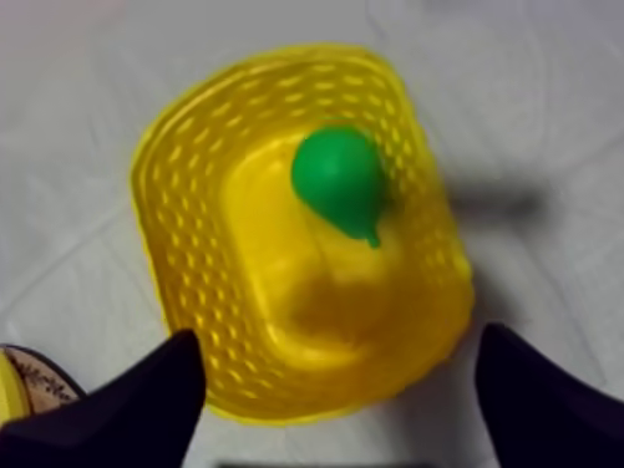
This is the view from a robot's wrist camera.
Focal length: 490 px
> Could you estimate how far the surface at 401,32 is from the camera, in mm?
The z-distance from the camera to the surface at 401,32 is 372mm.
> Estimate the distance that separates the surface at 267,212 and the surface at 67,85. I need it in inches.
Measured in 3D, the distance from the surface at 267,212 to the surface at 67,85 is 10.5in.
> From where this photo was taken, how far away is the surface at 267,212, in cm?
The surface at 267,212 sits 37.6cm from the camera.
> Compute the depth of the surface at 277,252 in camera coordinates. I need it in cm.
Along the camera's viewing axis, the surface at 277,252 is 37.2cm out.
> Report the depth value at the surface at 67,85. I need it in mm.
Along the camera's viewing axis, the surface at 67,85 is 439mm out.
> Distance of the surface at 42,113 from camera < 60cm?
yes
